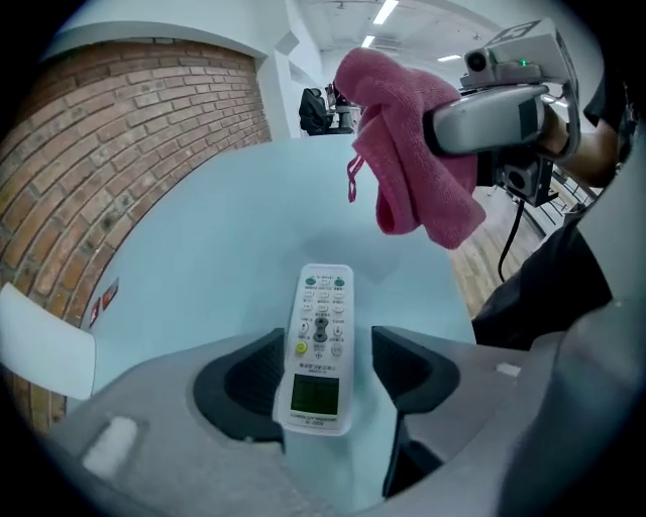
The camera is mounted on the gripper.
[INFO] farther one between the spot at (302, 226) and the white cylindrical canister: Not found
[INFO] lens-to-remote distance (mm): 98
